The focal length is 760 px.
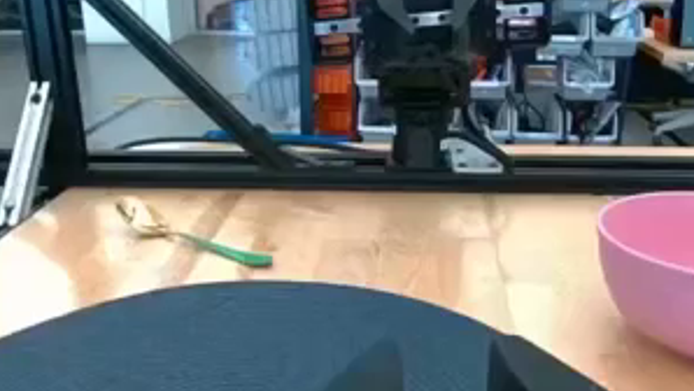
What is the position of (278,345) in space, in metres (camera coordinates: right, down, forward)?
(-0.042, 0.094, 0.466)

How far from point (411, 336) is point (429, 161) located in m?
0.31

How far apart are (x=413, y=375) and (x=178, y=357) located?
144 millimetres

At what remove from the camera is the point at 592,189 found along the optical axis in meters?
0.75

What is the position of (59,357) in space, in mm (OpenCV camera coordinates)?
(-176, 100, 459)

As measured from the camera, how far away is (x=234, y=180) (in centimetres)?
78.5

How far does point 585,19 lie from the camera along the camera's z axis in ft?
7.32

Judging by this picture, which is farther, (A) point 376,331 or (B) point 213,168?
(B) point 213,168

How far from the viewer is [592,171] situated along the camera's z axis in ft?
2.51

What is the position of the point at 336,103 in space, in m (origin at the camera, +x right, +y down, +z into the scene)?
(-0.036, -0.350, 2.932)

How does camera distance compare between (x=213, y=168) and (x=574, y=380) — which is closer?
(x=574, y=380)

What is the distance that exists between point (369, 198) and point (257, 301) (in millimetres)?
242

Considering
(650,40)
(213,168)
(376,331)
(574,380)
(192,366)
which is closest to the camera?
(574,380)

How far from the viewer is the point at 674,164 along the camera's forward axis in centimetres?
79.0

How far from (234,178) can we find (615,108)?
1.85 m

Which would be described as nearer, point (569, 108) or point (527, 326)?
point (527, 326)

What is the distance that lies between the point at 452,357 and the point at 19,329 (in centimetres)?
28.4

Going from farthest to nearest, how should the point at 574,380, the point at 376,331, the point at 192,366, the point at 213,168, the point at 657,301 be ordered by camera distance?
the point at 213,168
the point at 376,331
the point at 192,366
the point at 657,301
the point at 574,380

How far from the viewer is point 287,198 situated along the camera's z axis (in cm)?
74.7

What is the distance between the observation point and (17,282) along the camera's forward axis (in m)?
0.57

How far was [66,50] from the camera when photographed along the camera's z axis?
2.458ft

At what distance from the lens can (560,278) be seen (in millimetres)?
556

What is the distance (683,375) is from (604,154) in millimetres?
452
